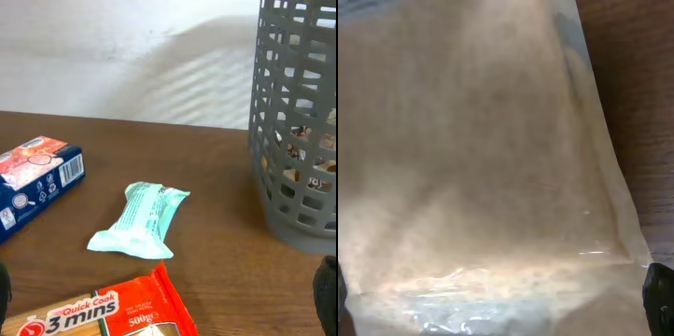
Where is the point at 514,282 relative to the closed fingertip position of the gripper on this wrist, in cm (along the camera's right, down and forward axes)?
(0.7, 1.2, 2.9)

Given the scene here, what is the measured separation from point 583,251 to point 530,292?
0.03 meters

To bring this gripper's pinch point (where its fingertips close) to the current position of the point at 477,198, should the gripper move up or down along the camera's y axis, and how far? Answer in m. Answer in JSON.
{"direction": "up", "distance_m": 0.023}

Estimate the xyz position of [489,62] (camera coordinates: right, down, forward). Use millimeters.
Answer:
(-6, -37, 106)

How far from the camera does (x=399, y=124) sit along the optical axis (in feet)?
0.39

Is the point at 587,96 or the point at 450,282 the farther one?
the point at 450,282

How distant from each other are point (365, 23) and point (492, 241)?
3.97 inches

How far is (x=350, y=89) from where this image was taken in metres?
0.12

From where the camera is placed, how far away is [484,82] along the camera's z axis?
10.8 centimetres

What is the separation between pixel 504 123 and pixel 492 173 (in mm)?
20

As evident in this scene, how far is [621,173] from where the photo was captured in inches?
4.48

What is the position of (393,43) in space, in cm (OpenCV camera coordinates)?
(-4.4, -4.9, 11.6)

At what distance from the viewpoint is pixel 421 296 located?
13.9 centimetres

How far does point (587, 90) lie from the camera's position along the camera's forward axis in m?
0.10

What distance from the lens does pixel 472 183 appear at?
0.12 meters

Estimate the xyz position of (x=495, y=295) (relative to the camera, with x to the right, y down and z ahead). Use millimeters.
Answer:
(-5, 54, 128)

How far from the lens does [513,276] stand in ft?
0.41

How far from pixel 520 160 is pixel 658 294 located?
0.195 ft

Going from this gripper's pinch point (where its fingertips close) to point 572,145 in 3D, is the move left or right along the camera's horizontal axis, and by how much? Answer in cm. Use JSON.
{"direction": "right", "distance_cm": 2.7}

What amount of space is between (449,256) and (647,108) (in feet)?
0.32

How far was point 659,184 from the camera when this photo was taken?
0.11 meters

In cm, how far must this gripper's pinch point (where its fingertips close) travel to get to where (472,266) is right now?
3.5

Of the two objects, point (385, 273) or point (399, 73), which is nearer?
point (399, 73)
